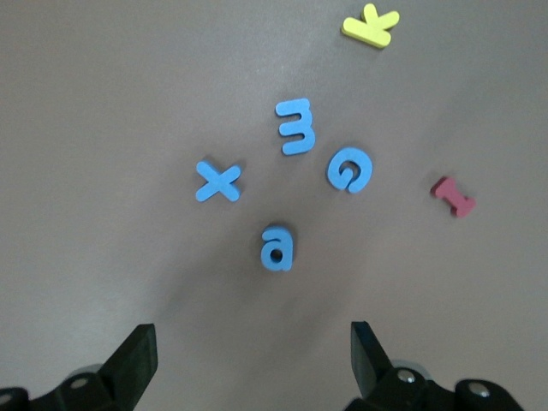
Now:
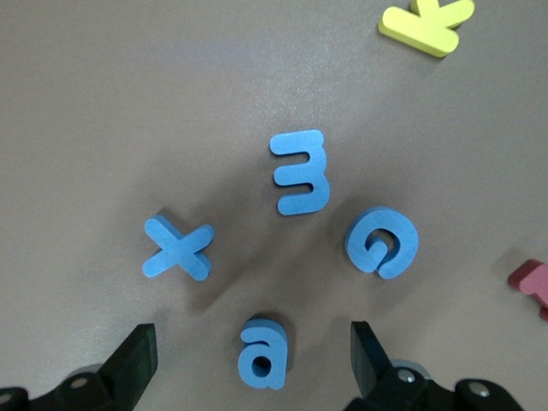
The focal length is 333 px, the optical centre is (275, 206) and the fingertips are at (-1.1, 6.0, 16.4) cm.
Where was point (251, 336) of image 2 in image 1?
[269, 236]
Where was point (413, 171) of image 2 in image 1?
[368, 123]
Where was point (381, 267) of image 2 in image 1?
[349, 185]
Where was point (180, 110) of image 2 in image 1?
[214, 89]
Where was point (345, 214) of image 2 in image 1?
[326, 152]
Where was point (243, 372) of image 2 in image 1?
[264, 260]
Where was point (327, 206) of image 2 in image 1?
[314, 148]
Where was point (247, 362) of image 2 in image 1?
[266, 254]
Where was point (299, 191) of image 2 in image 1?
[295, 138]
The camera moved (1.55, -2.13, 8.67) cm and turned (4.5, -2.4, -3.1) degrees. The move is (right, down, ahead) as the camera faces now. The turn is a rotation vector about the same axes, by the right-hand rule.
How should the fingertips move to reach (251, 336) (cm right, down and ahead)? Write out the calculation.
In image 1: (269, 236)
Lens distortion: small
With the camera's turn undone = (269, 236) rotated by (-4.5, 2.4, 3.1) degrees = (281, 263)
Parallax in y = 263 - 336 = -73 px
Pixels from centre = 263 - 206 = 57 px
Depth = (focal length × move down - pixels from centre × move ahead) / parallax = (333 × (-2.13) - 57 × 8.67) / (-73) = (-709.29 - 494.19) / (-73) = -1203.48 / (-73) = 16.5 cm
Right of the camera = (x - centre x) × depth / focal length = (251 - 275) × 16.5 / 333 = -1.2 cm
Down from the camera = (y - centre y) × depth / focal length = (336 - 206) × 16.5 / 333 = 6.4 cm
Offset = (right, down, depth) - fingertips = (-1.2, 6.4, 16.5) - (-1.1, 6.0, 16.4) = (-0.1, 0.4, 0.1) cm
Between the fingers? yes
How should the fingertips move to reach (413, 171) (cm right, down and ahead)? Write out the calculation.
In image 1: (368, 123)
Lens distortion: small
With the camera's turn undone = (368, 123) rotated by (-4.5, 2.4, 3.1) degrees = (385, 155)
Parallax in x = 385 - 413 = -28 px
Pixels from centre = 385 - 275 = 110 px
Depth = (focal length × move right - pixels from centre × move ahead) / parallax = (333 × 1.55 - 110 × 8.67) / (-28) = (516.15 - 953.7) / (-28) = -437.55 / (-28) = 15.6 cm
Right of the camera = (x - centre x) × depth / focal length = (413 - 275) × 15.6 / 333 = 6.5 cm
Down from the camera = (y - centre y) × depth / focal length = (171 - 206) × 15.6 / 333 = -1.6 cm
Offset = (right, down, depth) - fingertips = (6.5, -1.6, 15.6) - (-1.1, 6.0, 16.4) = (7.6, -7.6, -0.8) cm
Between the fingers? no
